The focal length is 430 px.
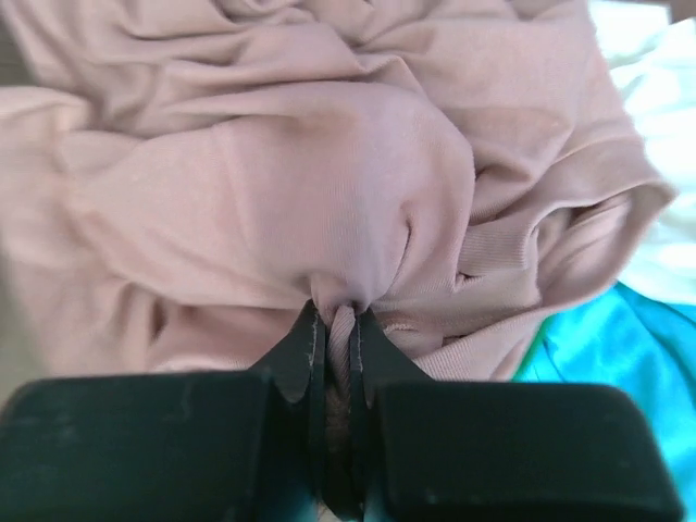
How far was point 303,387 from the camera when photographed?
0.246 feet

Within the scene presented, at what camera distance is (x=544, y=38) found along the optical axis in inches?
6.54

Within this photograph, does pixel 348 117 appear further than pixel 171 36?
No

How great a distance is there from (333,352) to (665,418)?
159 mm

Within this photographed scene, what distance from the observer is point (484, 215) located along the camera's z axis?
0.17m

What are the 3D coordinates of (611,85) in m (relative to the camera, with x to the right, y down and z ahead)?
(0.109, -0.073, 0.176)

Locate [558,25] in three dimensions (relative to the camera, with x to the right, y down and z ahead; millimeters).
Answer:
(83, -94, 168)

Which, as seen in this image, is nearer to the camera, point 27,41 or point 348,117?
point 348,117

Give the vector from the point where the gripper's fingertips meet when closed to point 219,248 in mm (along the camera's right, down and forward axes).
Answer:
(-44, -22, 3)

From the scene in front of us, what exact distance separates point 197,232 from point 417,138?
8.4cm

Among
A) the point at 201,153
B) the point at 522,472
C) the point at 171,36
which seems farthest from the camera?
the point at 171,36

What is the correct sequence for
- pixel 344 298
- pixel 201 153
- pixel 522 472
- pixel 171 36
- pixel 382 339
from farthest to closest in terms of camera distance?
pixel 171 36 → pixel 201 153 → pixel 344 298 → pixel 382 339 → pixel 522 472

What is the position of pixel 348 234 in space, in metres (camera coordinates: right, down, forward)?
(0.000, -0.008, 0.135)

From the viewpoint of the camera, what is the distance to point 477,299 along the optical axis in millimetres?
151

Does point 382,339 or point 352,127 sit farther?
point 352,127

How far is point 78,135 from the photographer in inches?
6.46

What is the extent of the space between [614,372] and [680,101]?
0.432ft

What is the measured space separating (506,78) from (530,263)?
0.07 metres

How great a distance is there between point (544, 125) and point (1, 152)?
21.7cm

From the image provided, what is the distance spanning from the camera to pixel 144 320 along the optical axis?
0.545 feet

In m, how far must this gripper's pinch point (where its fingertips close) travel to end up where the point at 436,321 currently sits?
0.03

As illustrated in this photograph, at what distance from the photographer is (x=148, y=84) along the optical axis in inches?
6.66

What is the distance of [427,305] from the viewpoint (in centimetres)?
14.7

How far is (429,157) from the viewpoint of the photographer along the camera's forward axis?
14.7cm

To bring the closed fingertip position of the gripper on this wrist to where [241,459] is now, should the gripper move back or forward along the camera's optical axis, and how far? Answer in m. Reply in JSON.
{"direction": "back", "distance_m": 0.113}

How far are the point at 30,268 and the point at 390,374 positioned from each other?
16.0 cm

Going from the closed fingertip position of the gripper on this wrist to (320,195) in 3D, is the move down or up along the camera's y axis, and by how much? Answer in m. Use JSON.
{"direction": "up", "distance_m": 0.039}
